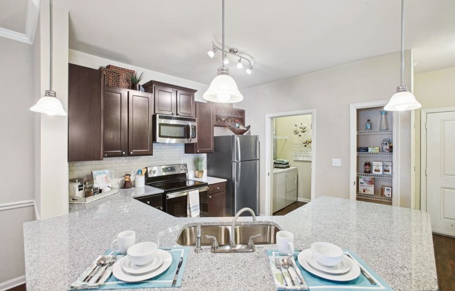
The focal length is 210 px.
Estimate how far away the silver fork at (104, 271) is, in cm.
95.2
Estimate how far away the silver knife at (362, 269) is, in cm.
87.9
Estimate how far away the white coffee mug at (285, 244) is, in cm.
101.9
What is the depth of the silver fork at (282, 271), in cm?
95.0
